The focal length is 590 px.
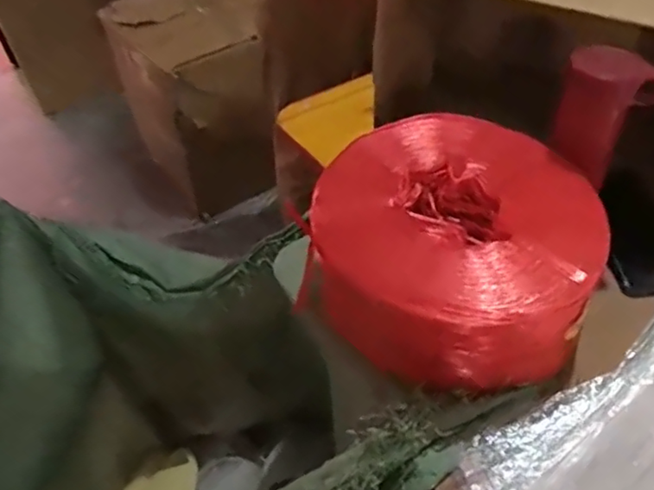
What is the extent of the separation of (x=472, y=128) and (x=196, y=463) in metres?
0.846

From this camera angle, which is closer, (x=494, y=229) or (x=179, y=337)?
(x=494, y=229)

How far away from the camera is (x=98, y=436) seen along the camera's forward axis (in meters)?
1.028

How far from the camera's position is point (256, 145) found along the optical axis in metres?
1.647

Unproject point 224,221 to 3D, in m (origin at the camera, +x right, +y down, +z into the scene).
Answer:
(-0.305, -0.071, 1.771)

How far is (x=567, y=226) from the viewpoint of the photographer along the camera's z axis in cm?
54.1

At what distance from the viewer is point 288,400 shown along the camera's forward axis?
113.9 cm

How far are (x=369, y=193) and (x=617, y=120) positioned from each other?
248mm

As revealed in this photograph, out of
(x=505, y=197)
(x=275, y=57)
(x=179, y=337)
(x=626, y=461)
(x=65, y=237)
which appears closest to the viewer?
(x=626, y=461)

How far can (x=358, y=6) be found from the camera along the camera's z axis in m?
1.043

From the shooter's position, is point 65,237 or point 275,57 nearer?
point 65,237

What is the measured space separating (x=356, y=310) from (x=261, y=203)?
127.6 cm

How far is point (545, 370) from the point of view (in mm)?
532

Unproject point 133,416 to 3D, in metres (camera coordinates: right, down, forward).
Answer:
(-0.334, 0.296, 1.037)

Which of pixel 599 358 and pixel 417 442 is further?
pixel 599 358

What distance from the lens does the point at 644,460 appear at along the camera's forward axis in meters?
0.427

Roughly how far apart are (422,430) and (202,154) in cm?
120.7

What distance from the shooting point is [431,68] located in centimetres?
89.0

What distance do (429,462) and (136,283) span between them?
0.535 meters

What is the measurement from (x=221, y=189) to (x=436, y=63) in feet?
3.228

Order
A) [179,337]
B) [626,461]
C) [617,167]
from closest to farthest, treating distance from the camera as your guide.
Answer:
[626,461] → [617,167] → [179,337]

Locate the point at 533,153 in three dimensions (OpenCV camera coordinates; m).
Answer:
(0.212, -0.095, 0.604)

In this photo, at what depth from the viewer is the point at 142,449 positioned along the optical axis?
1091mm
